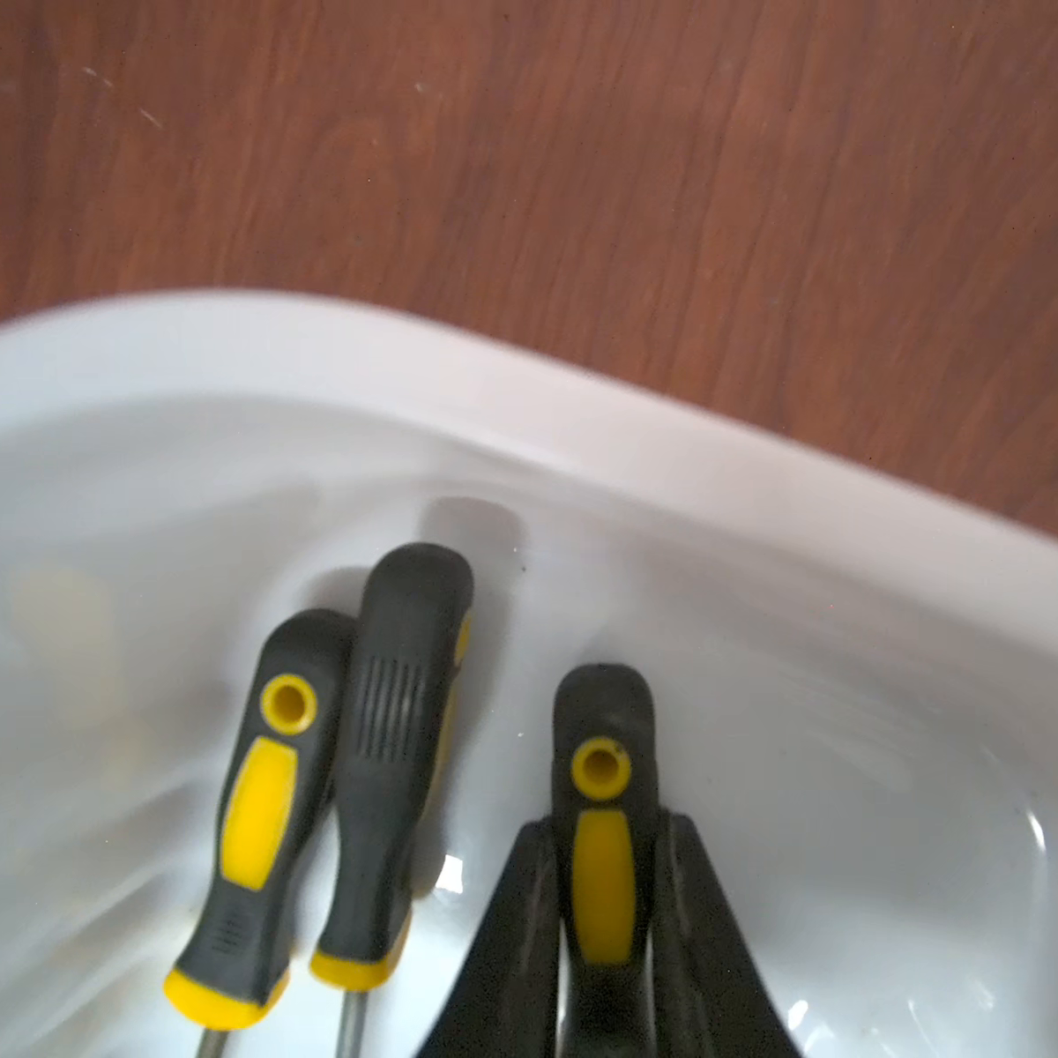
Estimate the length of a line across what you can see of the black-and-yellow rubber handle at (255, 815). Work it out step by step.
Actual size ≈ 1.3 cm
Edge pixels: (220, 805), (311, 831)
Apparent size = √((311 − 220)² + (831 − 805)²) = 95 px
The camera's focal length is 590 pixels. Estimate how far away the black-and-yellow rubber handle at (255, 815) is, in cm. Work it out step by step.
Depth = focal length × actual size / apparent size = 590 × 1.3 / 95 = 8.1 cm
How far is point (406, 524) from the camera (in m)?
0.10
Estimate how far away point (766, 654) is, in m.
0.10
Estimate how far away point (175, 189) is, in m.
0.10
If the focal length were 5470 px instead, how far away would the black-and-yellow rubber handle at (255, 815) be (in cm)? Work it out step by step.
Depth = focal length × actual size / apparent size = 5470 × 1.3 / 95 = 74.9 cm
